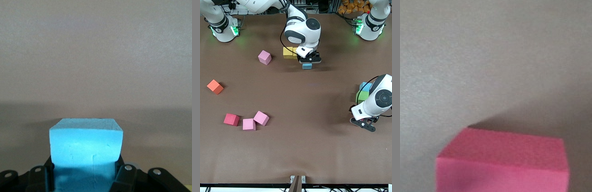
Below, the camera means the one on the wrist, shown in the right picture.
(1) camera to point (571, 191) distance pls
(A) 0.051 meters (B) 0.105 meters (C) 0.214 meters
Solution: C
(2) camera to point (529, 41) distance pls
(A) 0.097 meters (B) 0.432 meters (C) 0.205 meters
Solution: C
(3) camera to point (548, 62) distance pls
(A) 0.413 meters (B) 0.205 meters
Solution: B
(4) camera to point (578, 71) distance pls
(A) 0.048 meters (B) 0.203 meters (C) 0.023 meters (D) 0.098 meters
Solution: B
